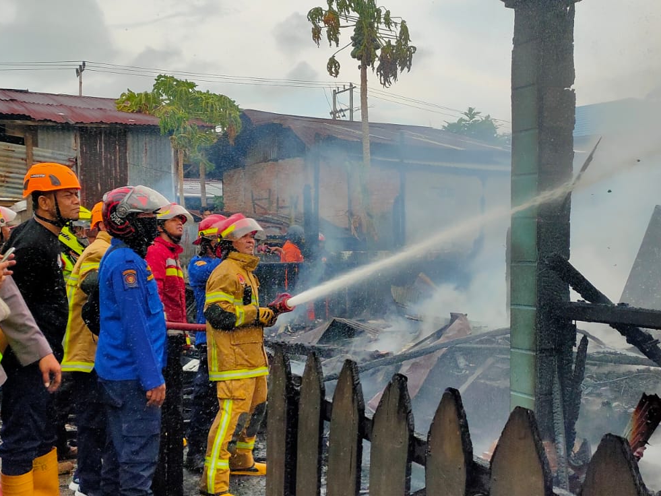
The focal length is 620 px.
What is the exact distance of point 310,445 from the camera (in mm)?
2593

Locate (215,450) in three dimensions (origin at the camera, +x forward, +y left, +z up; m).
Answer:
(4.33, 0.80, -1.42)

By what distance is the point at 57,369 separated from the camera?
3.47 metres

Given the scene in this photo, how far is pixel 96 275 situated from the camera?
380 cm

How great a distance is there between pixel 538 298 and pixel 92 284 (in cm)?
266

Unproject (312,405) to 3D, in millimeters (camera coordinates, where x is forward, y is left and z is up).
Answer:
(2579, 73, -659)

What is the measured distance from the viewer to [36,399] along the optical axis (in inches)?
151

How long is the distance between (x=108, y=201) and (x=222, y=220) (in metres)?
1.60

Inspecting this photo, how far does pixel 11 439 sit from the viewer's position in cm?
380

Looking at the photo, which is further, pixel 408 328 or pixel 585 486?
pixel 408 328

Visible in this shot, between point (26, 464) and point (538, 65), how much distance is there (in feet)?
12.8

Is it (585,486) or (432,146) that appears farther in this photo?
(432,146)

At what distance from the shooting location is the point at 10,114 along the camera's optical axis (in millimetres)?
17378

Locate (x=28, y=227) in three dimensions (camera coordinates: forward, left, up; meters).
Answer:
(4.21, 2.05, 0.14)

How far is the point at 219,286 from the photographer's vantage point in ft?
14.6

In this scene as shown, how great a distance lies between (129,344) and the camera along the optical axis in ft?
11.5

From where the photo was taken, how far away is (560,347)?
3.60 meters

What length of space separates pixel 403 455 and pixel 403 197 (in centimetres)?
1939

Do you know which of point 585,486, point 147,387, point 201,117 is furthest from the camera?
point 201,117

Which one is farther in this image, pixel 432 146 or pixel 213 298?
pixel 432 146

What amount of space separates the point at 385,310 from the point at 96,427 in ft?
31.6

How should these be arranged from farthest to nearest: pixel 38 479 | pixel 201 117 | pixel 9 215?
pixel 201 117, pixel 9 215, pixel 38 479

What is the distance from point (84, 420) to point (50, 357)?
0.72m
